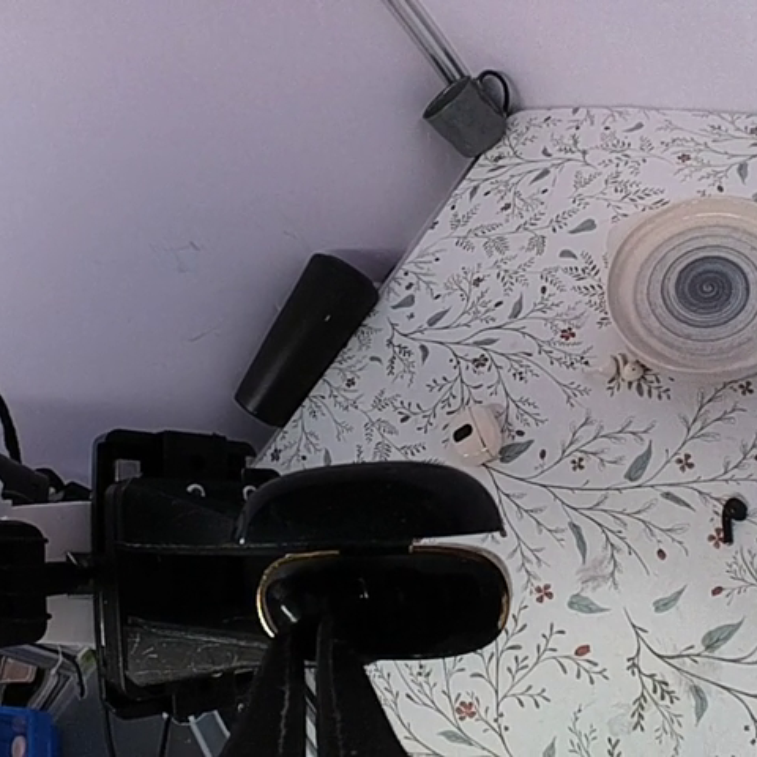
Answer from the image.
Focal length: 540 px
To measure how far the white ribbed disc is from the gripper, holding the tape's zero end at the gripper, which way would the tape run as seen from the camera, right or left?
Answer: right
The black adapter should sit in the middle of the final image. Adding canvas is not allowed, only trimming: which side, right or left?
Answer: left
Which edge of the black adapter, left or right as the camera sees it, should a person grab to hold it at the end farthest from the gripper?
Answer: right
